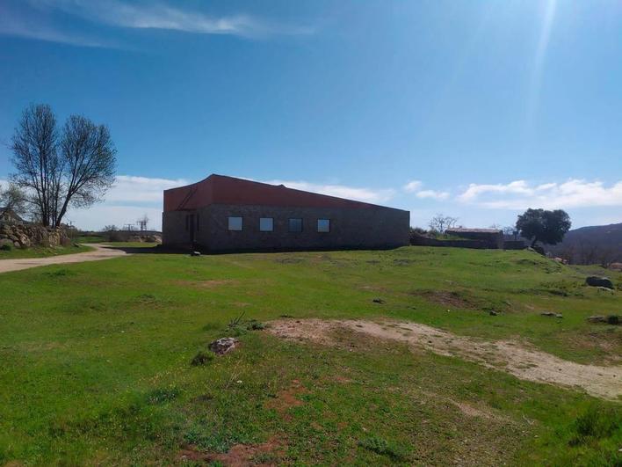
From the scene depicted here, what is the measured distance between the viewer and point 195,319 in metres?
9.82

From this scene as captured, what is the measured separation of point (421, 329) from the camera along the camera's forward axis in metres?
10.7

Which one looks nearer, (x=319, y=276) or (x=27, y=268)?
(x=27, y=268)

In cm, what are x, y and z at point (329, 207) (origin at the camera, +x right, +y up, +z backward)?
(152, 214, -3844)

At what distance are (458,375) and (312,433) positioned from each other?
3.54m

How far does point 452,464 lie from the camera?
413 cm

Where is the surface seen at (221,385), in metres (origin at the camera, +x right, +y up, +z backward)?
(-1.06, -1.81, -5.43)

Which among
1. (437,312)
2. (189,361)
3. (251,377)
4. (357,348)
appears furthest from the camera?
(437,312)

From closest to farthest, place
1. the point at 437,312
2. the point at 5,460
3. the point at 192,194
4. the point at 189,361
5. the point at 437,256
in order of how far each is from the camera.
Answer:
the point at 5,460, the point at 189,361, the point at 437,312, the point at 437,256, the point at 192,194

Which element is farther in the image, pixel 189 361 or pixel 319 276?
pixel 319 276

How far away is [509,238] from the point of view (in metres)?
62.6

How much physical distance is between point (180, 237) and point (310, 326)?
33.1m

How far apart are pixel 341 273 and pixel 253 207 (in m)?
15.1

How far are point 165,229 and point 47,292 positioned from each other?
32.2 m

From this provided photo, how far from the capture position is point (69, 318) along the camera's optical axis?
949 centimetres

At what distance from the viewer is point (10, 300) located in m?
10.6

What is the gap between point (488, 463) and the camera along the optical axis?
428 cm

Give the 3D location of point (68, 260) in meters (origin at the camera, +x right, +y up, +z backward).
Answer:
(-10.42, -1.17, -19.67)

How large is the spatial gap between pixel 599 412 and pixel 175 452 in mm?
4441

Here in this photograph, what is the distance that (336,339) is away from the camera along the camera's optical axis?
844 centimetres

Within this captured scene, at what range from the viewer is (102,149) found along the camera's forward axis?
3453cm

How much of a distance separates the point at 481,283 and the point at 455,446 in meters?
16.5

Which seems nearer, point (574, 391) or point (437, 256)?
point (574, 391)
